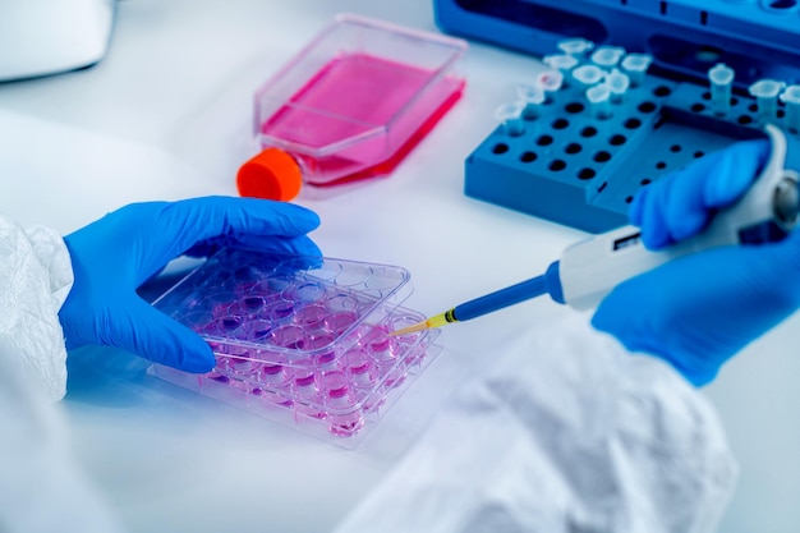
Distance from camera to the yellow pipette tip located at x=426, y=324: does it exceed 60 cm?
Yep
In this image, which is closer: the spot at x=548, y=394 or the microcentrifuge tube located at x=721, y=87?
spot at x=548, y=394
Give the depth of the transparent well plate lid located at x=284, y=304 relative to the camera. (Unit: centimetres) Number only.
87.3
